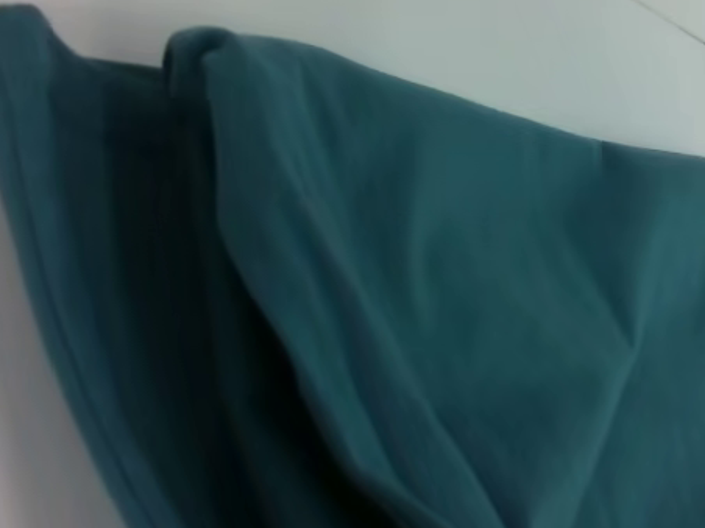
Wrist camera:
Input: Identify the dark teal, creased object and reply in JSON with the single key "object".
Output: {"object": "piece of fabric"}
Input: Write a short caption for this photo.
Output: Rumpled teal fabric on white
Input: Figure out whether point x=169, y=475 or point x=501, y=172 is nearer the camera.
Output: Point x=169, y=475
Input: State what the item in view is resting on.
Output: The teal cloth is lying on a white surface.
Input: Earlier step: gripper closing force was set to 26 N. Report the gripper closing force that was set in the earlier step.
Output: The gripper closing force was set to 26 N.
